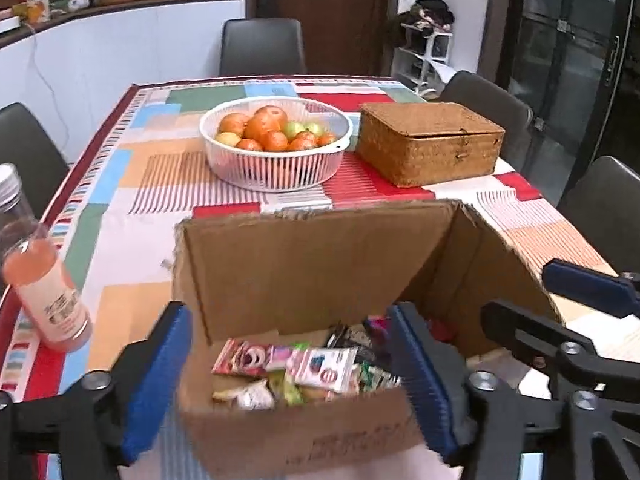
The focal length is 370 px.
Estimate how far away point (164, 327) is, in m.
0.107
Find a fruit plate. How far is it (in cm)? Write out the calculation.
Location: (261, 171)
Opposite edges: (204, 144), (349, 144)
Size in the image = 349 - 204 = 145 px
True size: about 21.9 cm
Distance = focal length * true size / size in the image = 370 * 21.9 / 145 = 55.9 cm
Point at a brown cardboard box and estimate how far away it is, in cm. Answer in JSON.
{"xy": [288, 272], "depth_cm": 30.0}
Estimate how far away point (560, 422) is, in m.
0.062
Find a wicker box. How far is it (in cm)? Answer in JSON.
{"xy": [416, 144], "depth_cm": 55.1}
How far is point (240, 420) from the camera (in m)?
0.151
